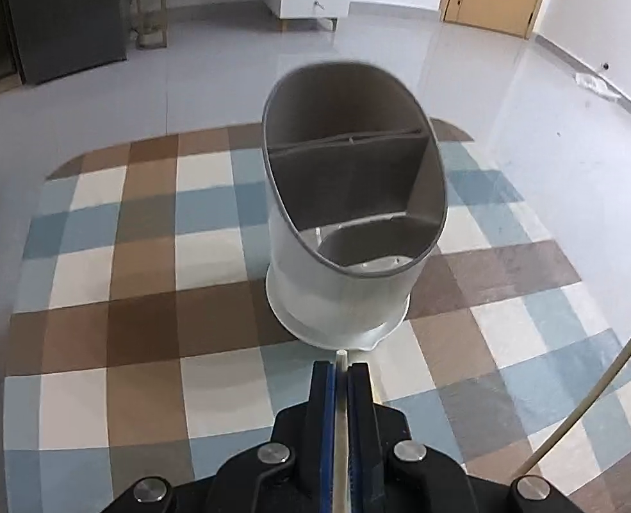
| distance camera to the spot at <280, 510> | 6 cm |
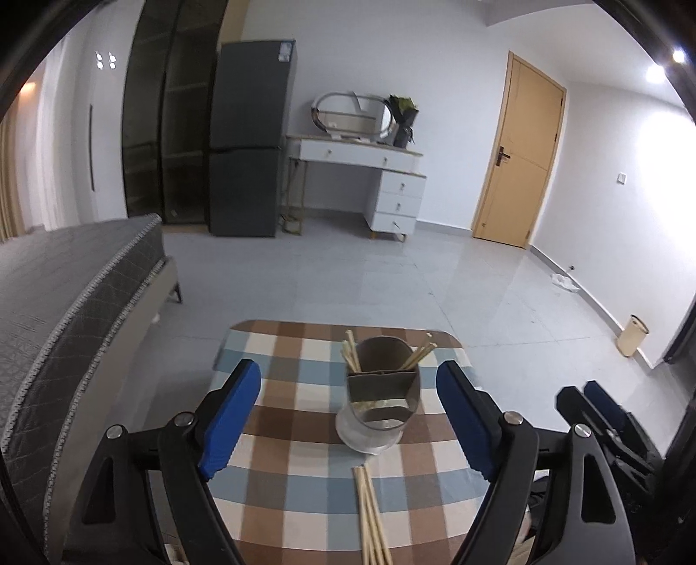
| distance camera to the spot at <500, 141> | 197 cm |
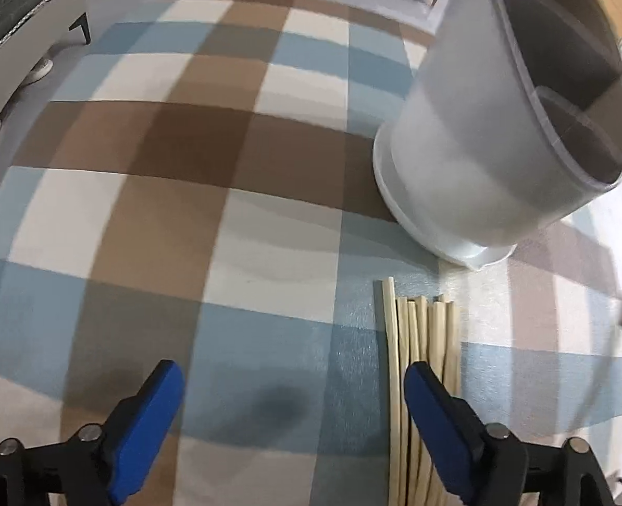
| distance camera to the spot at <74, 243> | 14 cm |
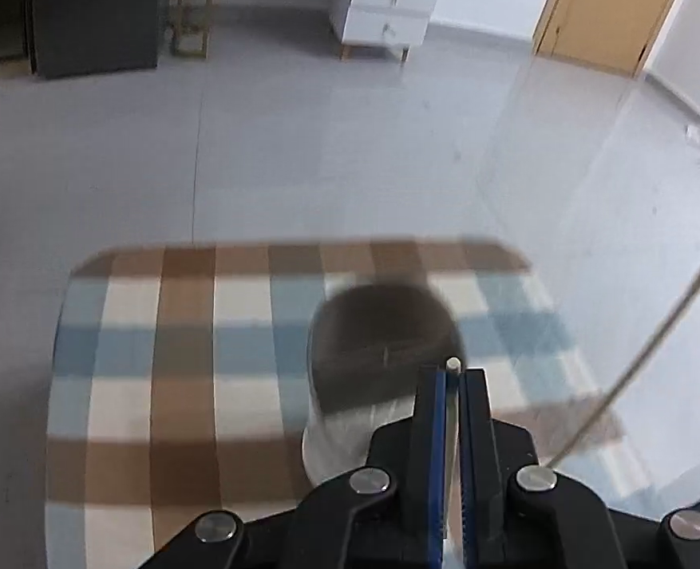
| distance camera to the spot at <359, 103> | 159 cm |
